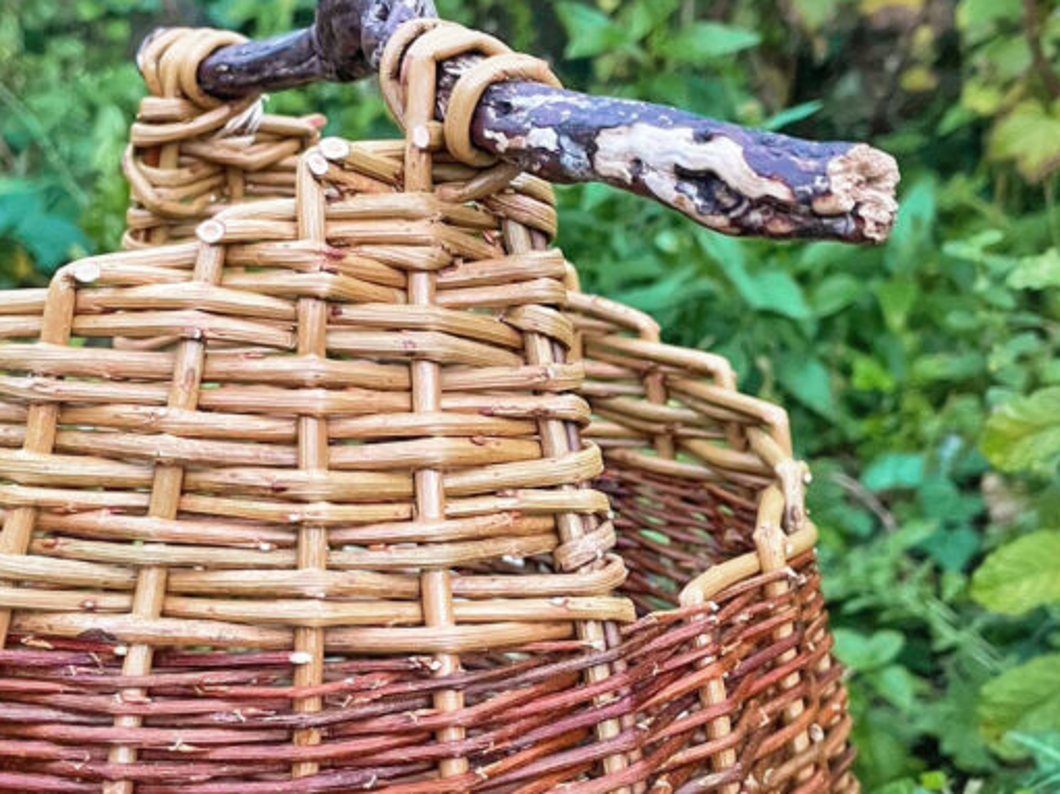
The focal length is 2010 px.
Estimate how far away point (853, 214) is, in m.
0.458
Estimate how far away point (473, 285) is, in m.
0.517
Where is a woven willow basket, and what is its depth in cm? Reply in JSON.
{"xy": [293, 736], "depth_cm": 48.2}
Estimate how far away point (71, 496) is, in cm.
48.8
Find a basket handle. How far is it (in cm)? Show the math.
Position in the image: (575, 121)
Endpoints: (210, 54), (893, 214)
Apparent size = √((893 - 210)² + (214 - 54)²) = 701 px
True size ≈ 17.1 cm
Distance = focal length × true size / apparent size = 2010 × 17.1 / 701 = 49.0 cm
